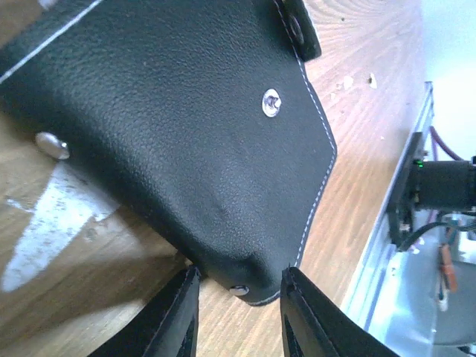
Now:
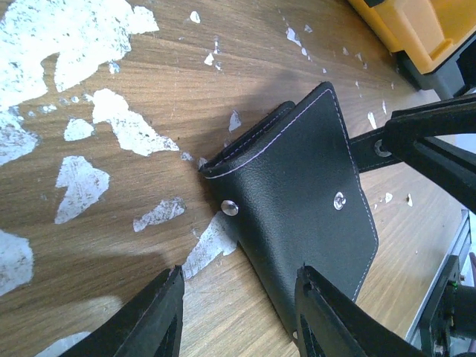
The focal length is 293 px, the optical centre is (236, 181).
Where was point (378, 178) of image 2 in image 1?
[334, 60]
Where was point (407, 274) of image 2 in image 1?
[373, 165]
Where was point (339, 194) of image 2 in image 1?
[271, 92]
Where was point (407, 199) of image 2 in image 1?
[369, 81]
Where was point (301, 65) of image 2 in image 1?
out of view
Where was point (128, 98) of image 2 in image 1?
out of view
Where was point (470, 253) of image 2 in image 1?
[431, 128]
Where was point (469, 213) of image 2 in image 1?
[432, 85]
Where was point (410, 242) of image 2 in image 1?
[375, 129]
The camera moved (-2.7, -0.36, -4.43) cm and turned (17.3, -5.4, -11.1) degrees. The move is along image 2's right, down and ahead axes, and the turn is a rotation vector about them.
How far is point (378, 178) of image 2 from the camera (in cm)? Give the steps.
Match in image 1: (334, 60)
Lens distortion: small
Without the rotation = (334, 60) rotated by (-17.3, 5.4, 11.1) degrees = (371, 174)
Shift in x = 371 − 378 = -7 px, too small to triangulate
Depth by eye ≈ 24.2 cm
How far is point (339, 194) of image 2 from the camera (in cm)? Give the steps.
Match in image 1: (271, 92)
Lens distortion: small
Without the rotation = (271, 92) rotated by (-17.3, 5.4, 11.1) degrees = (305, 193)
Shift in x = 305 − 339 = -34 px
Pixels from centre = 305 − 236 = 69 px
Depth = (focal length × move right − pixels from centre × move ahead) ÷ shift = (293 × (-2.7) − 69 × (-4.43)) ÷ (-34) = (-791.1 − (-305.67)) ÷ (-34) = -485.43 ÷ (-34) = 14.3 cm
